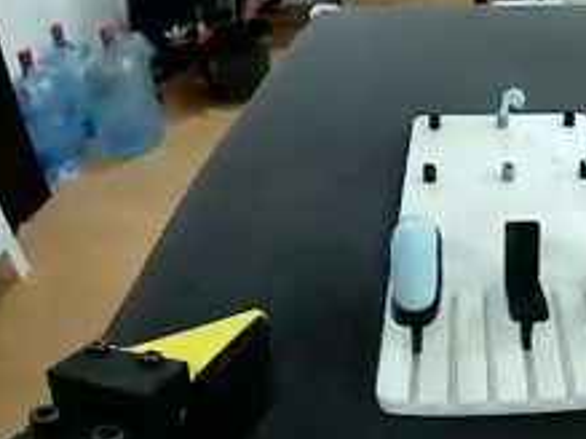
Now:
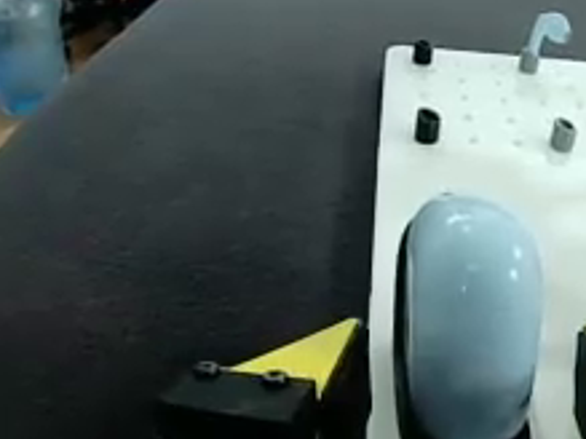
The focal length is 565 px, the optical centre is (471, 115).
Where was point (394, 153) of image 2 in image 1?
[411, 190]
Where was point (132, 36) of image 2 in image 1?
[246, 117]
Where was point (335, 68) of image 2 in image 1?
[378, 132]
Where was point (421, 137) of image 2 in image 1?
[426, 179]
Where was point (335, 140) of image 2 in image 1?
[380, 183]
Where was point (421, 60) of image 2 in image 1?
[433, 125]
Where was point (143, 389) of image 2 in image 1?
[285, 311]
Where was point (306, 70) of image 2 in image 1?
[363, 136]
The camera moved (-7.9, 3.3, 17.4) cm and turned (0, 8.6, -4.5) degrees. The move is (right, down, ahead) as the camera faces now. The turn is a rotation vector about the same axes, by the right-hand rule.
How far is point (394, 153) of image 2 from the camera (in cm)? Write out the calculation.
Same point in image 1: (411, 190)
Lens distortion: small
Without the rotation = (411, 190) rotated by (0, -8.6, 4.5) degrees = (317, 184)
Disparity in x = 317 - 394 = -77 px
Pixels from centre = 317 - 471 = -154 px
Depth = (focal length * move right - pixels from centre * move ahead) / disparity = (565 * (-7.9) - (-154) * 17.4) / (-77) = (-4463.5 - (-2679.6)) / (-77) = -1783.9 / (-77) = 23.2 cm
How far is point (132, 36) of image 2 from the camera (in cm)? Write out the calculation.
Same point in image 1: (246, 117)
Lens distortion: too large to triangulate
Depth: about 32.1 cm
